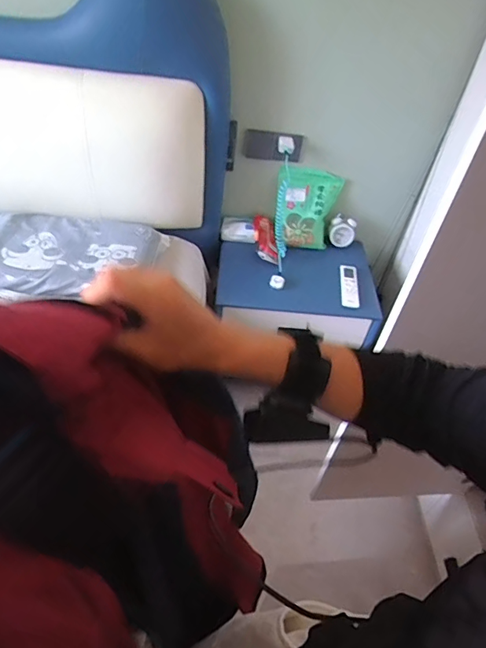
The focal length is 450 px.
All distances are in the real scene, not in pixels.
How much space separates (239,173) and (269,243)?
0.252 m

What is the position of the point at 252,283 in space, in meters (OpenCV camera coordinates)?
(0.030, -0.130, 1.435)

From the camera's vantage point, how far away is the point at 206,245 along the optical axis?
1567 mm

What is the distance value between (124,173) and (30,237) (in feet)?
1.117

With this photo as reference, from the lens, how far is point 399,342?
983mm

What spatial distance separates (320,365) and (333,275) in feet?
3.983

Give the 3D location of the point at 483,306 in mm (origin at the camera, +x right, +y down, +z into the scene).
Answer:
(443, -32, 829)

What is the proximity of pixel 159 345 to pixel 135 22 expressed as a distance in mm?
1109

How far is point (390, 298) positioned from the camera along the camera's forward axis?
6.611 feet

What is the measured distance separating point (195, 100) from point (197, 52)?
0.123 meters

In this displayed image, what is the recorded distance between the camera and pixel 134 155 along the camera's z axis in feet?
4.453

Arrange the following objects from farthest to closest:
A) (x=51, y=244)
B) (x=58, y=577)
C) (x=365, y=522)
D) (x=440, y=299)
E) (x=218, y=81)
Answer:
1. (x=365, y=522)
2. (x=51, y=244)
3. (x=218, y=81)
4. (x=440, y=299)
5. (x=58, y=577)

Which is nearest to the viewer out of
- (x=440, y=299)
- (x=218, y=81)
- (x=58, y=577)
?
(x=58, y=577)

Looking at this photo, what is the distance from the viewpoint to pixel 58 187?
4.772 ft

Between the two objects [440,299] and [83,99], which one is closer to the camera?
[440,299]

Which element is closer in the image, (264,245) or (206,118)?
(206,118)

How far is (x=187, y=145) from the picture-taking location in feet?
4.374

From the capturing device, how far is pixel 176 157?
1358 millimetres

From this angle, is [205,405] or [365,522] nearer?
[205,405]

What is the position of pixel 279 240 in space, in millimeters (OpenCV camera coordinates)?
(123, -277, 1505)

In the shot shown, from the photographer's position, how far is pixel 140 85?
1216 millimetres

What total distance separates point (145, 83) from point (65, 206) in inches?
19.66

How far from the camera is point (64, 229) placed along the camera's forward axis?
4.489ft
